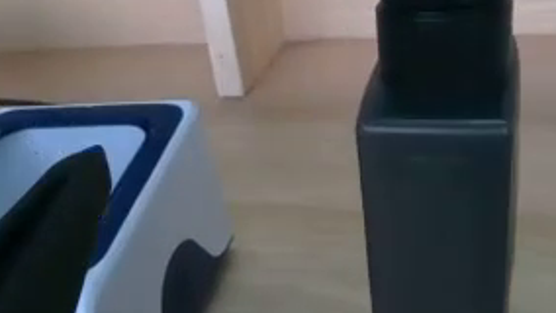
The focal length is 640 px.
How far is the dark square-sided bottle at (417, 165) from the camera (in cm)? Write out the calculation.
Physical span ≈ 3.5 cm
Endpoints: (360, 164), (516, 168)
Span in pixels = √((516 - 360)² + (168 - 164)²) = 156 px
Distance = focal length · physical span / span in pixels = 640 · 3.5 / 156 = 14.4 cm
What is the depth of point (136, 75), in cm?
47.2
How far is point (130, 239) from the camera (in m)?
0.195
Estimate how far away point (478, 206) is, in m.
0.147
